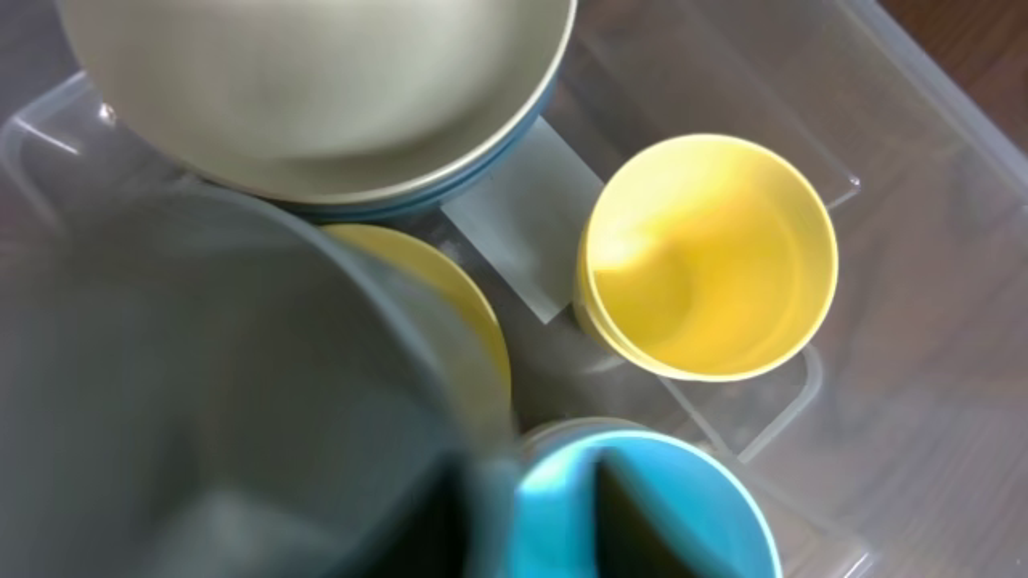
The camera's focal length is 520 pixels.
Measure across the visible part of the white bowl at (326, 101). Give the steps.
Physical size ≈ 13.3 cm
Edge pixels: (108, 101), (537, 101)
Size in the image = 537 - 108 = 429 px
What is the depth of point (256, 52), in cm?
22.4
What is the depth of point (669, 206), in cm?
20.4
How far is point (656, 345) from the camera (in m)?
0.227
